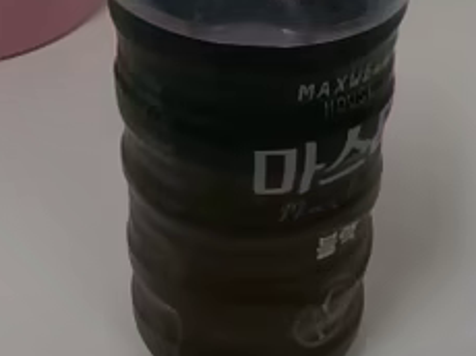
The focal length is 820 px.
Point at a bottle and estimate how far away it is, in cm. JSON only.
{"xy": [257, 15], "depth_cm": 16.0}
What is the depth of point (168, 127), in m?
0.18
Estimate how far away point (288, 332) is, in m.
0.21
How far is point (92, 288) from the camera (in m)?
0.26
